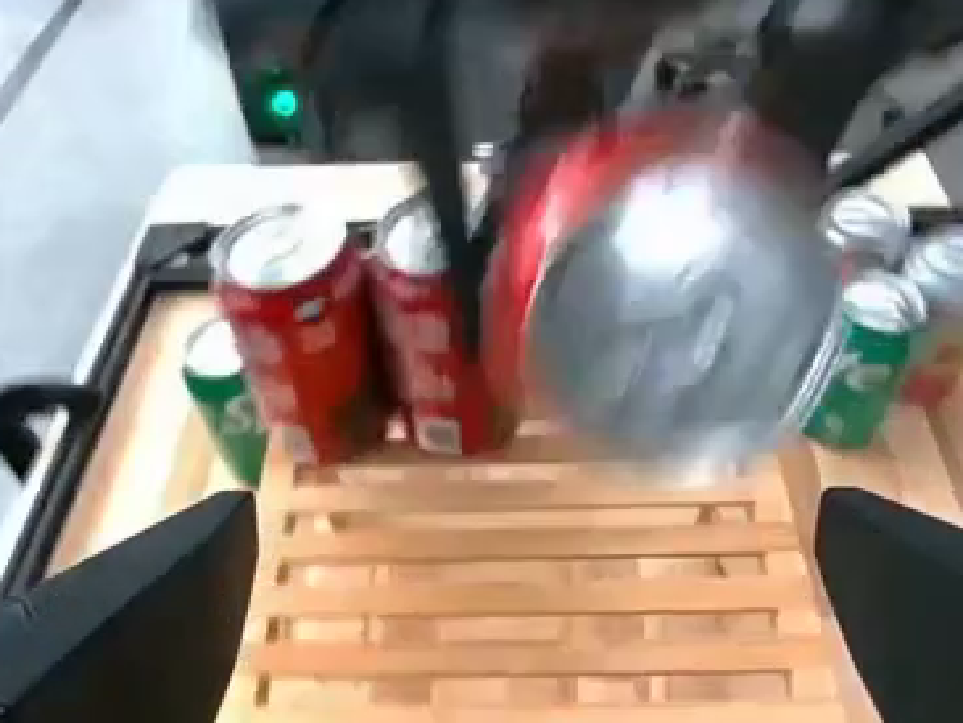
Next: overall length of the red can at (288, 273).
12.3 cm
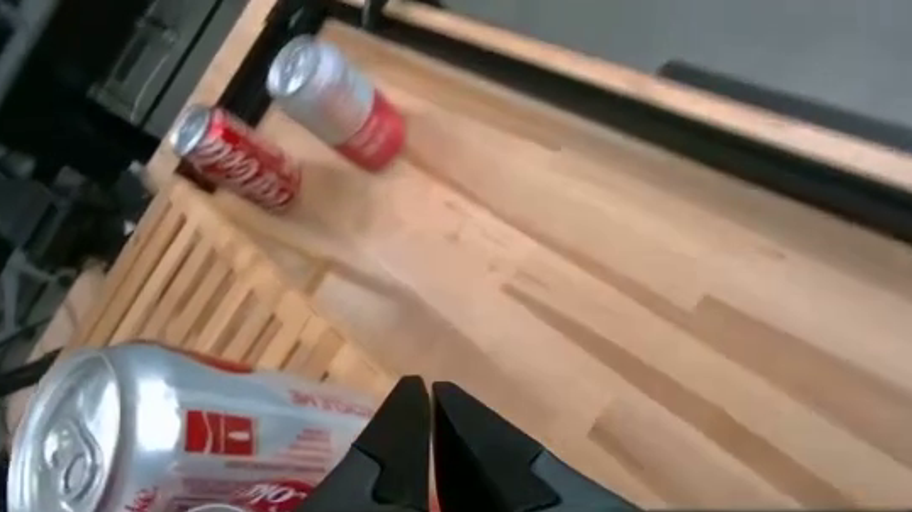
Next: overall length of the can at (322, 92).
12.9 cm
